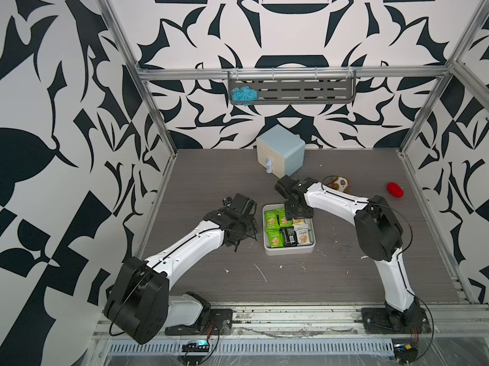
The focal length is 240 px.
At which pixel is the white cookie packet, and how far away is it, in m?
(301, 231), 0.915 m
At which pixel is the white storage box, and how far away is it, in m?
(269, 250), 0.857 m
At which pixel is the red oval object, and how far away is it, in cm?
(396, 190), 107.2 cm
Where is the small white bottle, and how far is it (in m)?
(269, 162), 1.062 m
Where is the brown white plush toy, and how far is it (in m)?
(341, 184), 1.050 m
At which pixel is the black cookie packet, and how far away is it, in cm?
(288, 235), 90.4 cm
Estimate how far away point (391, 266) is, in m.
0.576
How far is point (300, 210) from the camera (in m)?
0.799
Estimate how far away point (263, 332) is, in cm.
74.3
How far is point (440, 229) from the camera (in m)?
1.004
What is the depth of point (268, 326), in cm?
74.5
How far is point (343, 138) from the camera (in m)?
1.226
